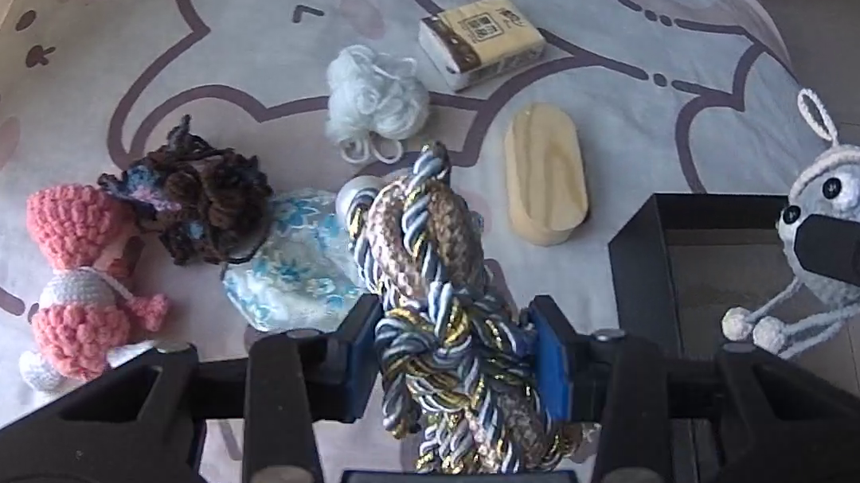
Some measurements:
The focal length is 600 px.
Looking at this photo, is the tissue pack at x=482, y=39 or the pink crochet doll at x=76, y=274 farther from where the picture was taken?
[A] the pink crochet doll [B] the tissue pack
[B]
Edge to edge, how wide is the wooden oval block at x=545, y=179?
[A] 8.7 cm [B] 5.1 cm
[B]
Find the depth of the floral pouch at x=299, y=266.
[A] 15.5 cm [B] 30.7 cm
[B]
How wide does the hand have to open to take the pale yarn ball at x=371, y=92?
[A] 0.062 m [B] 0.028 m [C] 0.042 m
[A]
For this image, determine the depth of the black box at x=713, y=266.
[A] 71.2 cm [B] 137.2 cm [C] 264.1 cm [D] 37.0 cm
[D]
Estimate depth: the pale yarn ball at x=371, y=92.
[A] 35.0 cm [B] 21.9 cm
[A]
